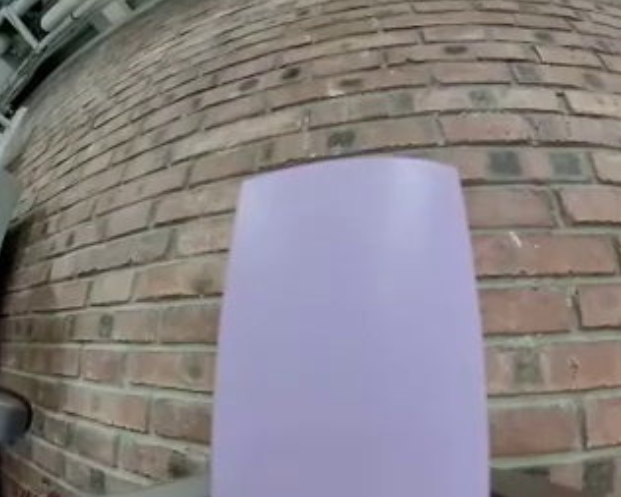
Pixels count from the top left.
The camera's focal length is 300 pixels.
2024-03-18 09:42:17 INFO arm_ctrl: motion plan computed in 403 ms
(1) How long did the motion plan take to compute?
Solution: 403 ms
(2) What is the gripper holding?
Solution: Possibly the smooth purple panel; no grip is clearly visible
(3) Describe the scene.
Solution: A smooth, light purple panel stands in the lower middle of the view, in front of a surface of weathered reddish-brown bricks. The lens bends the rows of bricks into curves. Some grey pipe-like shapes show at the top left, and a dark rounded shape sits at the left edge.
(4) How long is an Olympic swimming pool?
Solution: 50 metres
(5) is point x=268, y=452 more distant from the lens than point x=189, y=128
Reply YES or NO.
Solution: NO
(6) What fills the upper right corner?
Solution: Reddish-brown bricks with pale mortar
